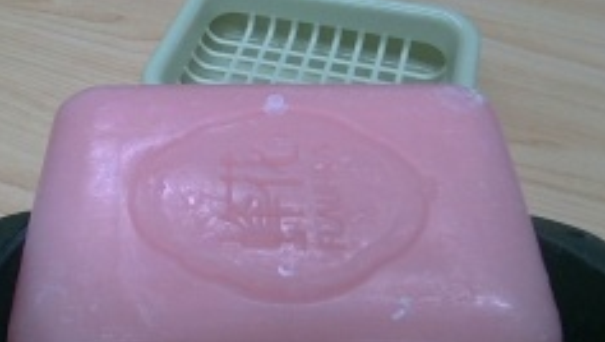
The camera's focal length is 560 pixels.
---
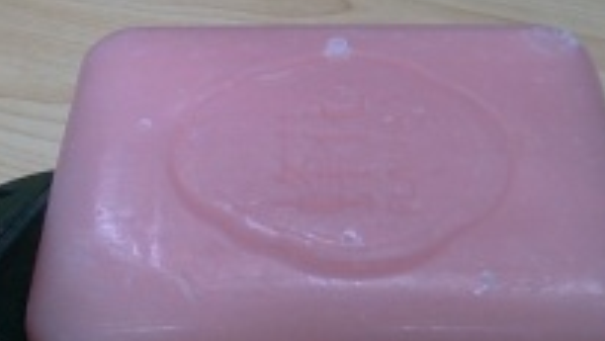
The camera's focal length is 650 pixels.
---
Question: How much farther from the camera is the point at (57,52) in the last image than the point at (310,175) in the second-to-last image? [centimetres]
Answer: 15.9 centimetres.

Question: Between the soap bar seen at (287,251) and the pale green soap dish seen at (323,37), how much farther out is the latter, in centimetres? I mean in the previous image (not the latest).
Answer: About 17.9 centimetres.

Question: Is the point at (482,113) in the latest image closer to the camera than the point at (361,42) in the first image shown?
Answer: Yes.

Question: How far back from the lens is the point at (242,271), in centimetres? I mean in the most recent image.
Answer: About 7.5 centimetres.

